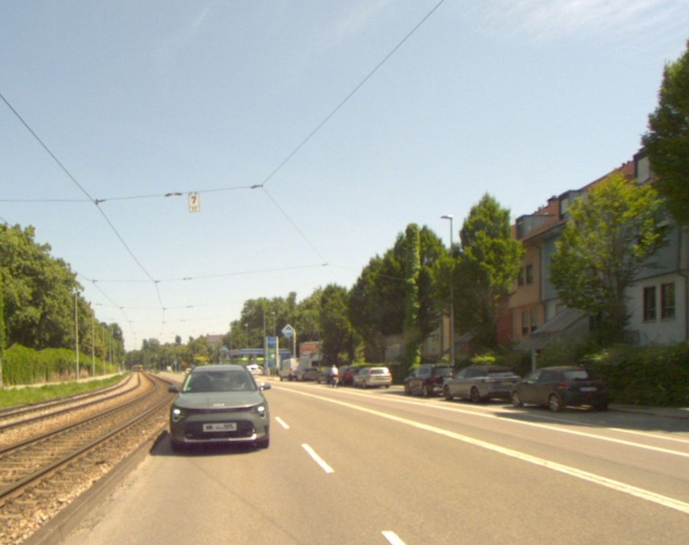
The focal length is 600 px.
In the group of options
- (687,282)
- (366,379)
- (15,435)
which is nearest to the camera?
(15,435)

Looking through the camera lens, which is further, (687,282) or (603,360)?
(687,282)

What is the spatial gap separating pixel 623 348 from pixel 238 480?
63.6 ft

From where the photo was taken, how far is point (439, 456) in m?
10.6

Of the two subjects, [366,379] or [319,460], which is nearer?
[319,460]

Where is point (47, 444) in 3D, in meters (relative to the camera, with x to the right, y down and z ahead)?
(-6.46, 3.67, 11.78)

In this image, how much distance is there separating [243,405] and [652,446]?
8473 millimetres

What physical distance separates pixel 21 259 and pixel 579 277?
168 feet

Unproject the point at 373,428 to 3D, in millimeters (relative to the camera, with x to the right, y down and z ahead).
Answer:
(611, 3888, 14909)

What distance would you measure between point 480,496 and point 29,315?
2348 inches

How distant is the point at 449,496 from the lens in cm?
738

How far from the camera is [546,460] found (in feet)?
34.0

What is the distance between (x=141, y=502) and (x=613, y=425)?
49.1ft

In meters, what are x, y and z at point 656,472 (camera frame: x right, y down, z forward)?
(4.57, 3.07, 9.74)

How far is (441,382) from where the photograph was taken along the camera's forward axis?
102 ft

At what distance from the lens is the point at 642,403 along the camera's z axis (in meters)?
22.0

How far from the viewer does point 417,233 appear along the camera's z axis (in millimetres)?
46760

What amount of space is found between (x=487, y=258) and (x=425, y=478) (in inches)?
1125

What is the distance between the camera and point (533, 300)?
39002 millimetres

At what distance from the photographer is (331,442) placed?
12506mm

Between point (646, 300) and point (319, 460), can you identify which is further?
point (646, 300)

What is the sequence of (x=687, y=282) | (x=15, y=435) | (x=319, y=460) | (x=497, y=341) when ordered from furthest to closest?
(x=497, y=341)
(x=687, y=282)
(x=15, y=435)
(x=319, y=460)

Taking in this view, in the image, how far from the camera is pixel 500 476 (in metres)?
8.74
